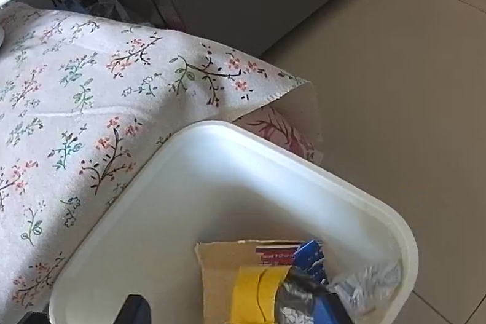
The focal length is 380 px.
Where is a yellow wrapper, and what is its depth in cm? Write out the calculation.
Pixel: (256, 297)
Edges: (231, 297), (275, 305)
Size in the image = √((275 - 231)² + (305 - 297)²) = 45 px
Physical size ≈ 4.5 cm
Depth = focal length × physical size / size in the image = 380 × 4.5 / 45 = 38.0 cm
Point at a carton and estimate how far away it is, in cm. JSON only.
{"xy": [219, 278], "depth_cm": 42.7}
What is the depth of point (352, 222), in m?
0.268
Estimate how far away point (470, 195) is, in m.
0.472
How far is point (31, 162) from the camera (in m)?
0.294
